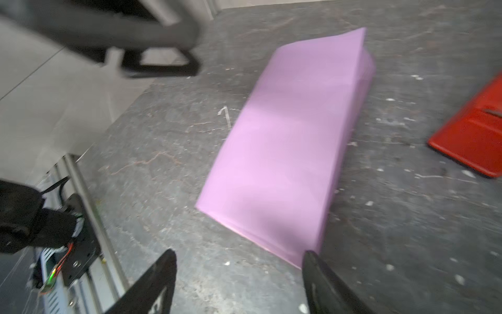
1. Under 200 mm from my fingertips to the paper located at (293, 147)? Write 1 for yes and 0 for no.
1
